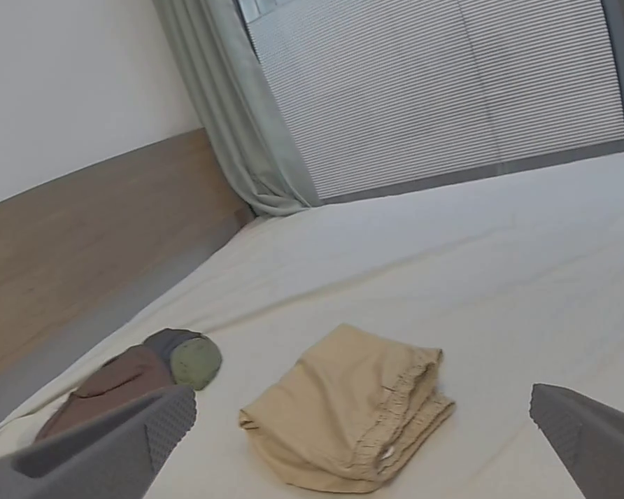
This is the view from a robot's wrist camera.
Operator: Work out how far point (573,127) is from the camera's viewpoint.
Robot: 102.6 centimeters
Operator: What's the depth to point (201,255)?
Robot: 140.6 centimeters
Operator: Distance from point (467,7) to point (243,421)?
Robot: 133.3 centimeters
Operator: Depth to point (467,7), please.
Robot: 100.2 centimeters
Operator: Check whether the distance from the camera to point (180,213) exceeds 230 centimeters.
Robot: nope
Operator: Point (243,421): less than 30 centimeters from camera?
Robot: nope
